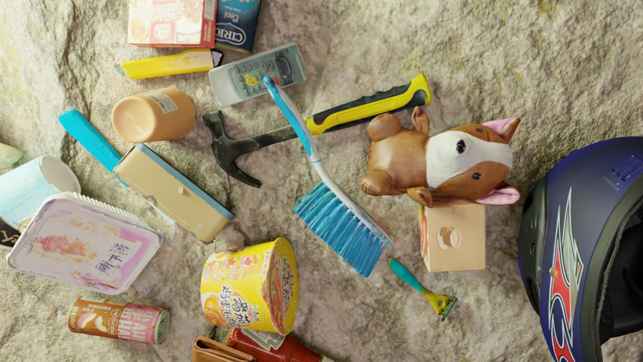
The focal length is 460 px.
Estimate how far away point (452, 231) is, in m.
0.61
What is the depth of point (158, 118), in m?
0.59
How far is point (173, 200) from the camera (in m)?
0.64
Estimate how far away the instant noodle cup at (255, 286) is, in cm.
67.6
